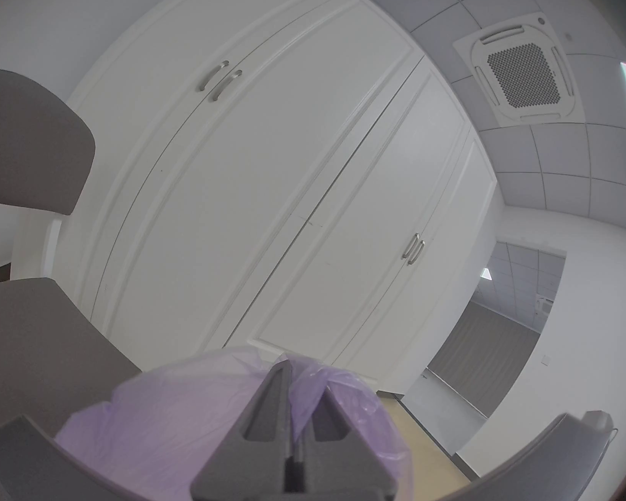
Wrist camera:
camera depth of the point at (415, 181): 25.4 in
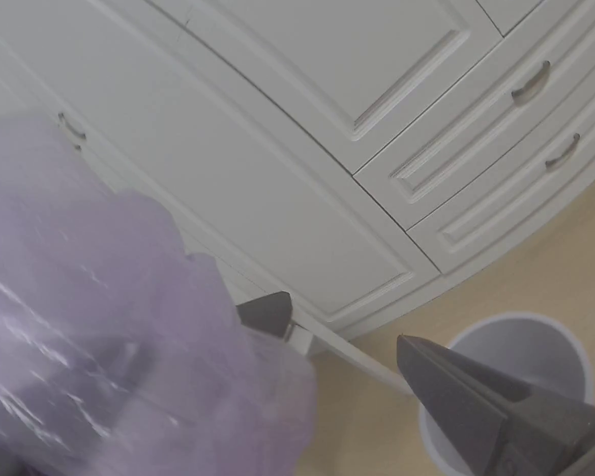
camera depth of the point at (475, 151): 18.0 in
